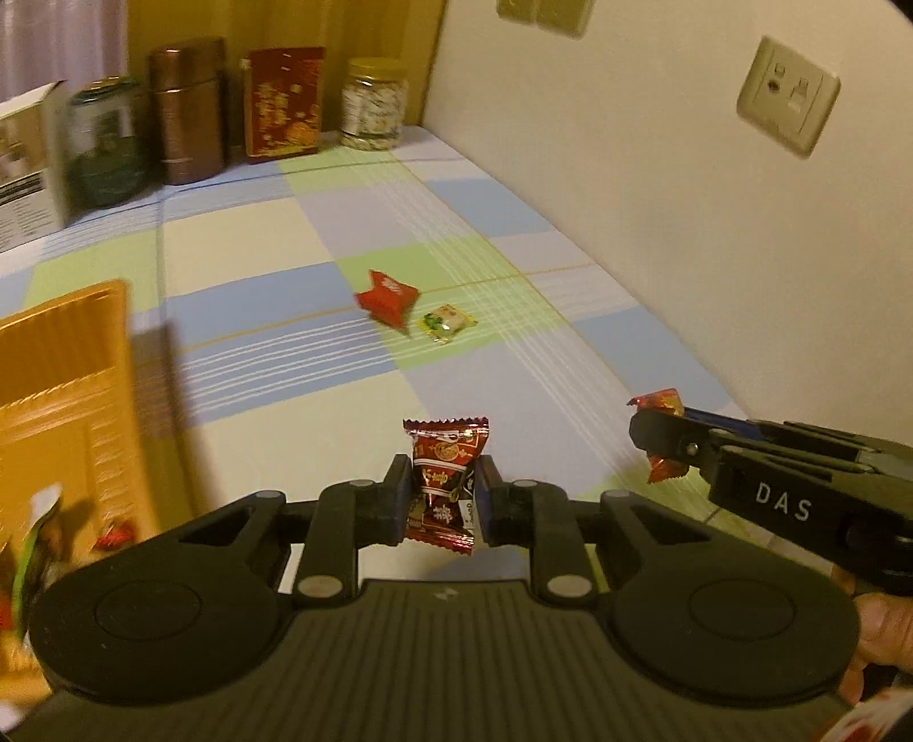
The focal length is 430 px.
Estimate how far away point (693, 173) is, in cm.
34.6
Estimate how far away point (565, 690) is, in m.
0.04
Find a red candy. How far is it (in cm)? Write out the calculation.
Location: (388, 299)
Edges: (376, 318), (394, 279)
Size in pixels = √((394 − 376)² + (318 − 279)²) = 43 px
Actual size ≈ 3.6 cm
Depth = focal length × actual size ÷ size in pixels = 430 × 3.6 ÷ 43 = 36.0 cm
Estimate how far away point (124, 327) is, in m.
0.22
